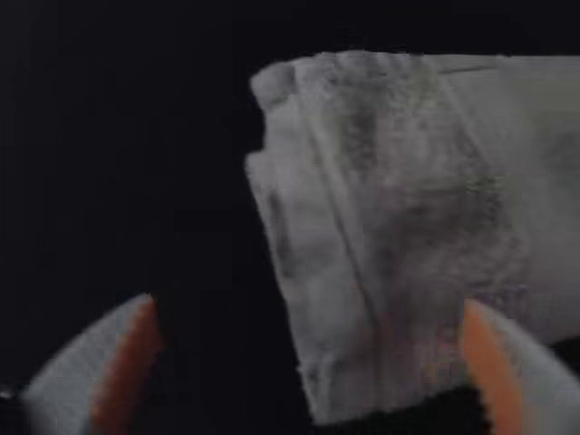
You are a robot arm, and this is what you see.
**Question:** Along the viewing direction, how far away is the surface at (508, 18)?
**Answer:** 18.0 cm

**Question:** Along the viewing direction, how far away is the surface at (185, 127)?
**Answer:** 15.6 cm

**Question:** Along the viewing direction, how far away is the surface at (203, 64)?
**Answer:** 16.1 cm

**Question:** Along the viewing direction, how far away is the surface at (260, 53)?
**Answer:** 16.4 cm

